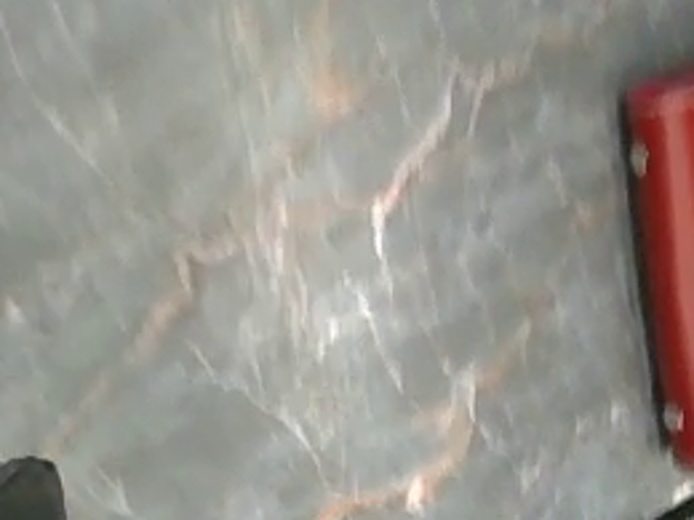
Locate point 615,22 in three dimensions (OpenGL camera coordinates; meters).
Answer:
(0.067, 0.059, -0.287)

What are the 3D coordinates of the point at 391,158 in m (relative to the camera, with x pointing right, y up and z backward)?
(0.010, 0.021, -0.245)

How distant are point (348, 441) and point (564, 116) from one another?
0.316 ft

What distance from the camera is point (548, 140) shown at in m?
0.28

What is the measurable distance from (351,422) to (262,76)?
75mm

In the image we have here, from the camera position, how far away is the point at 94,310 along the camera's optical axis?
0.20 metres

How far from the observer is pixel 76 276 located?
20.2 centimetres

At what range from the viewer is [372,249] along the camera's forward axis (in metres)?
0.24

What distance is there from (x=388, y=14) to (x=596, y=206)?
82 mm

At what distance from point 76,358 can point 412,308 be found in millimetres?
80

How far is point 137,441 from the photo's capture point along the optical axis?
0.21 meters

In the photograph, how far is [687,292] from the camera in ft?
0.97

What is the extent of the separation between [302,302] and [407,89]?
0.05 meters

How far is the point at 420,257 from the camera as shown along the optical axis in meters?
0.25

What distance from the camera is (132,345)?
210 millimetres

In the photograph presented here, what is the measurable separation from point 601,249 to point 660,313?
0.083 ft

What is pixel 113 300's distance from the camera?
8.15 inches

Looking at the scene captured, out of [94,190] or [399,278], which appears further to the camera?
[399,278]

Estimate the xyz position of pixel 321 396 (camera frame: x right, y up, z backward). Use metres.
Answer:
(-0.005, -0.028, -0.240)
